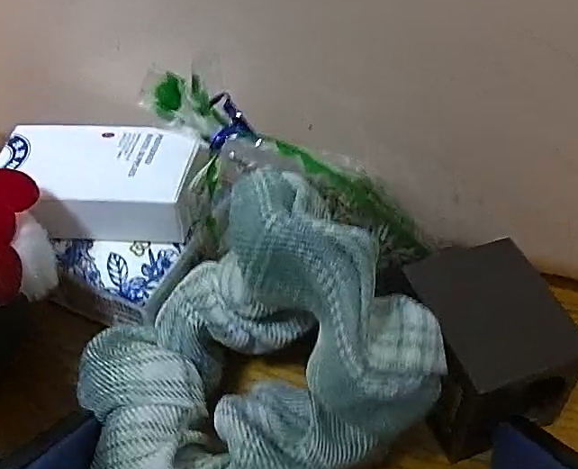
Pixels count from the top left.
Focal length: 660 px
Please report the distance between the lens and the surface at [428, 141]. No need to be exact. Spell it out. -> sixteen centimetres
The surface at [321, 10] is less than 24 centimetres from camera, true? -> yes
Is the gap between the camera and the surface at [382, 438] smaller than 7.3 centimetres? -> no
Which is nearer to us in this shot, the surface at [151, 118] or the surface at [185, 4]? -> the surface at [185, 4]
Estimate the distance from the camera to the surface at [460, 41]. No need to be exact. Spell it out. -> fourteen centimetres
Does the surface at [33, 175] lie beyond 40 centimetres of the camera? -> no
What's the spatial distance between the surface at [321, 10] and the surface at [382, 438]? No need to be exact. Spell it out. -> nine centimetres
